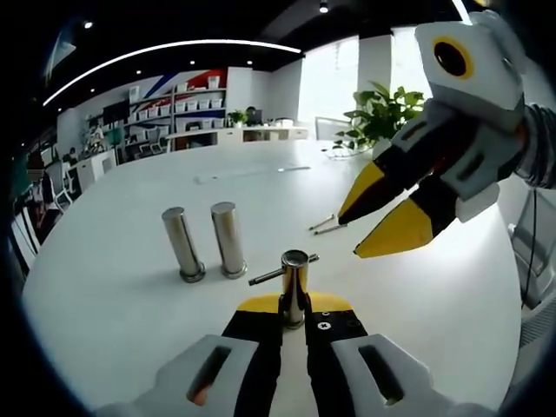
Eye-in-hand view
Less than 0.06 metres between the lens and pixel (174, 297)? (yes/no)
no
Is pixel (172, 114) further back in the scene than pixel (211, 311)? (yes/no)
yes
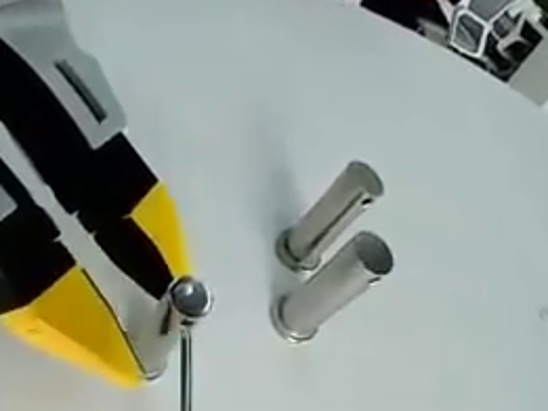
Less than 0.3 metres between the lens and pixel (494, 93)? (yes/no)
no
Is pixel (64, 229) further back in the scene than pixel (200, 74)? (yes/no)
no
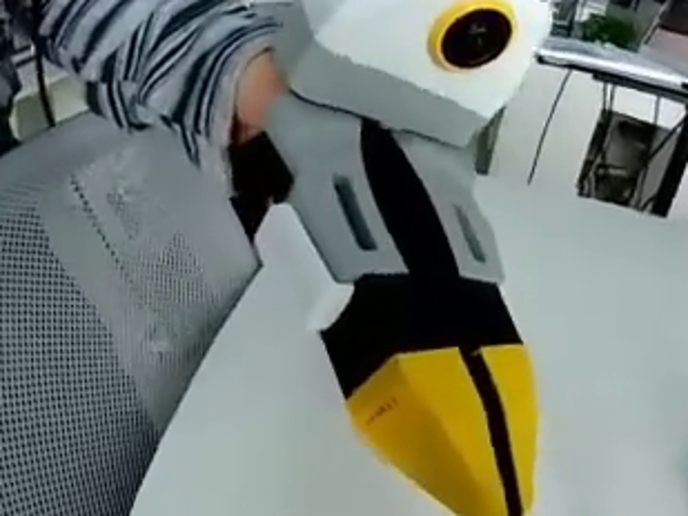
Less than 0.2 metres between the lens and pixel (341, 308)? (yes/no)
yes
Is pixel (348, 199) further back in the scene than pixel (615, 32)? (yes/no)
no
